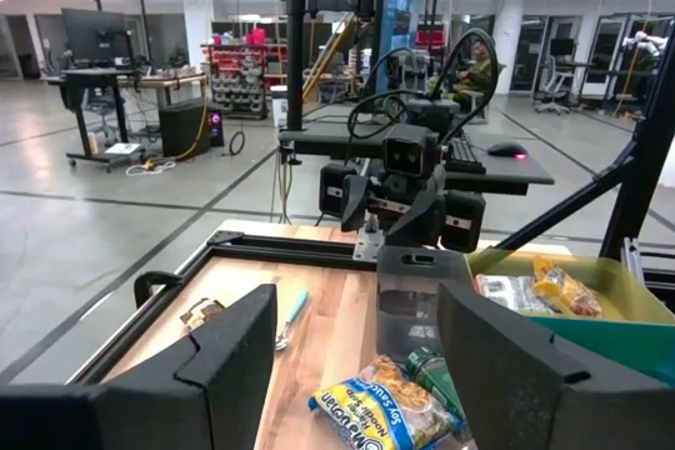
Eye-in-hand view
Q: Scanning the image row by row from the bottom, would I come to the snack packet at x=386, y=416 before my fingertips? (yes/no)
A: yes
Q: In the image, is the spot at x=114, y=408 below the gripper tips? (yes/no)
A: yes
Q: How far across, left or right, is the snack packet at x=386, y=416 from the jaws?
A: right 2 in
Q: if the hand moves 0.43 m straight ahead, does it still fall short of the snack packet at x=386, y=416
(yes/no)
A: no
